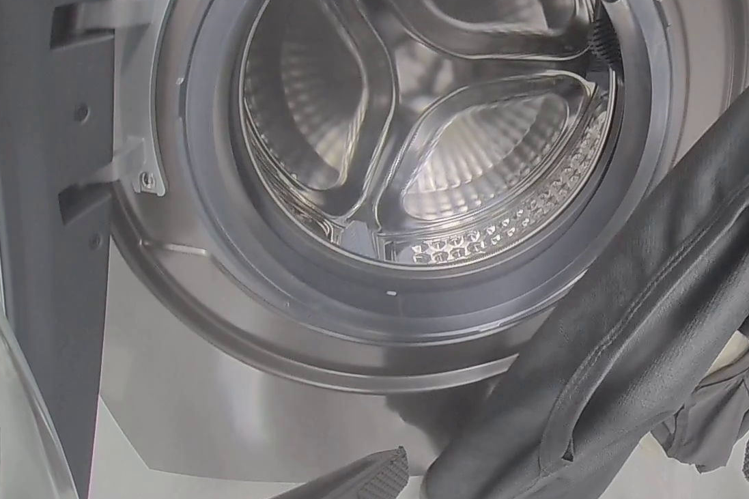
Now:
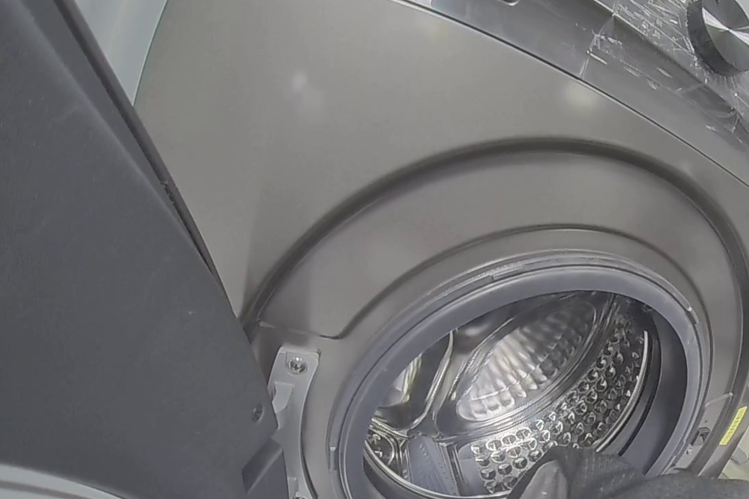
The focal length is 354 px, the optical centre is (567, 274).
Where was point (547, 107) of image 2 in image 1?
out of view
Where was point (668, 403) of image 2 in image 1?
[627, 157]
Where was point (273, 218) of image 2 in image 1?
out of view
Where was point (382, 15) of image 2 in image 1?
out of view
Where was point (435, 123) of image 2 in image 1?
out of view
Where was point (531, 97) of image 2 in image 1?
out of view
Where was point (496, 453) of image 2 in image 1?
[438, 251]
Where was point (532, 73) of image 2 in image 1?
out of view
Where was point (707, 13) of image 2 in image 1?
out of view
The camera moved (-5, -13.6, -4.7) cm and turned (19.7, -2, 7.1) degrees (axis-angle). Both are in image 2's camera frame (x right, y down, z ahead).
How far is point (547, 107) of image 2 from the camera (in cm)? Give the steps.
In image 1: out of view, so can't triangulate
Depth by eye ≈ 17.5 cm
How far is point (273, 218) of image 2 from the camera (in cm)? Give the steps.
In image 1: out of view, so can't triangulate
Depth by eye ≈ 13.5 cm
